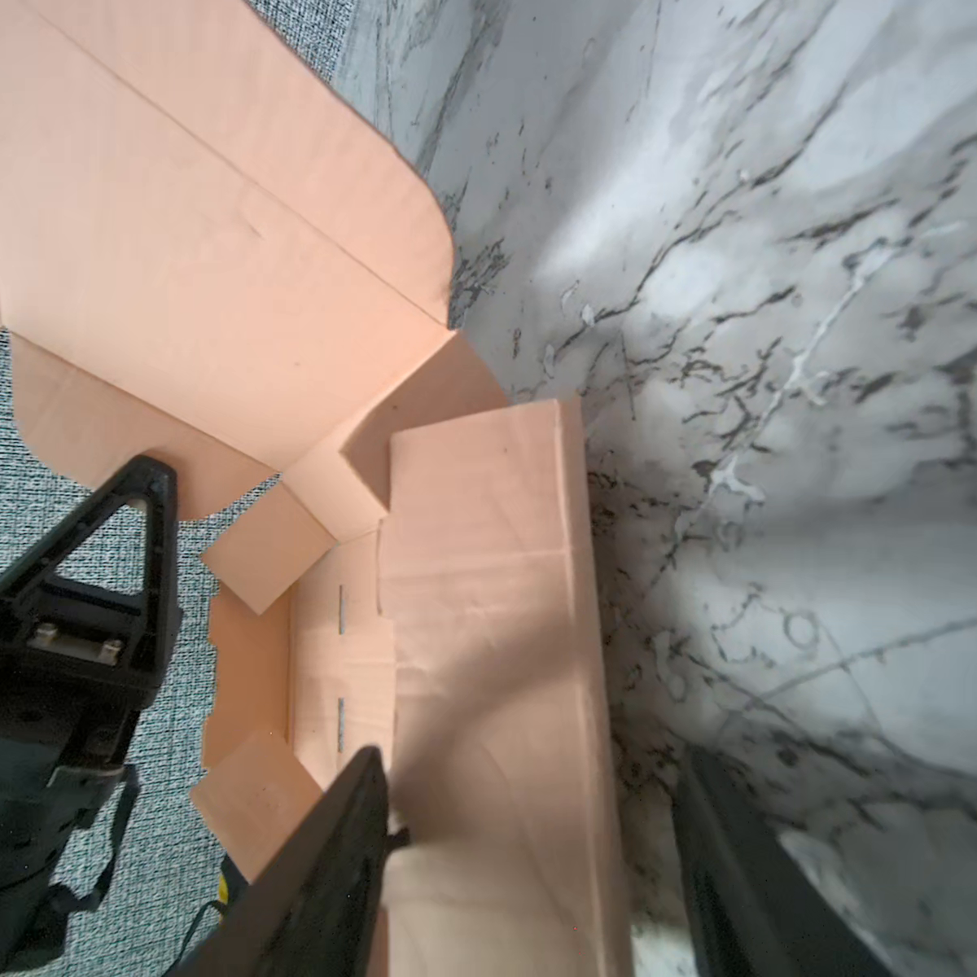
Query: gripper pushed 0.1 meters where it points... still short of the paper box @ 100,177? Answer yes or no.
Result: no
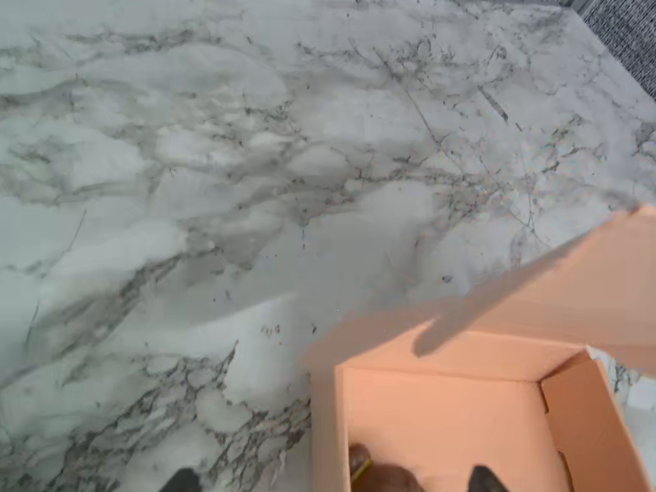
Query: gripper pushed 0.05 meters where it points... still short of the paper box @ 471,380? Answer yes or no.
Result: yes
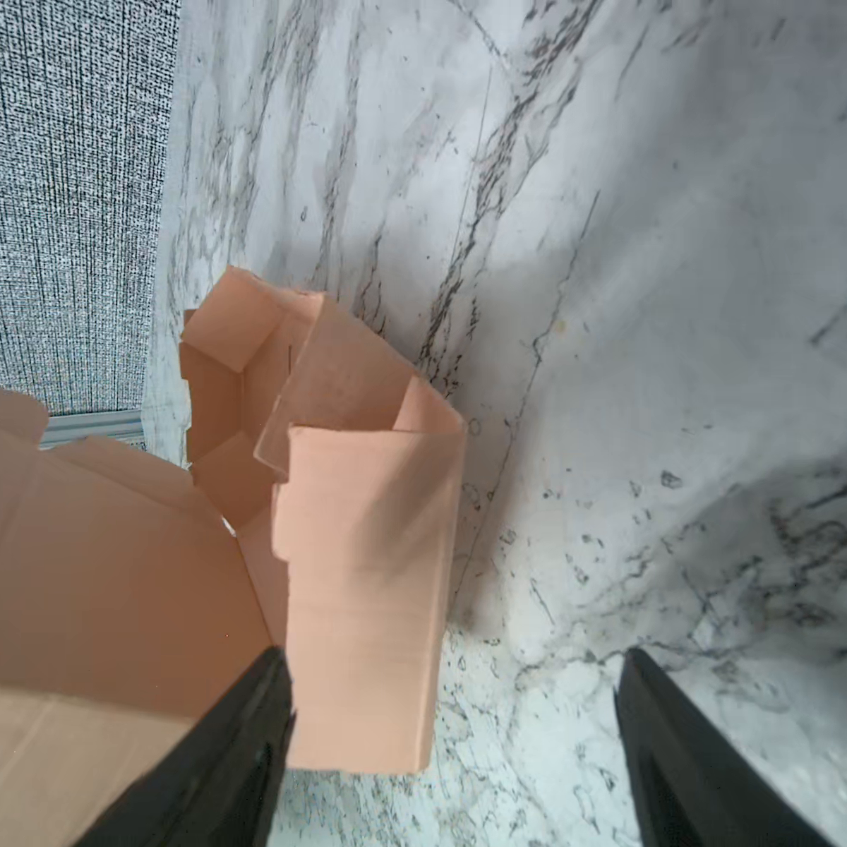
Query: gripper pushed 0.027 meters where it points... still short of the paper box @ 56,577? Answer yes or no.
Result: yes
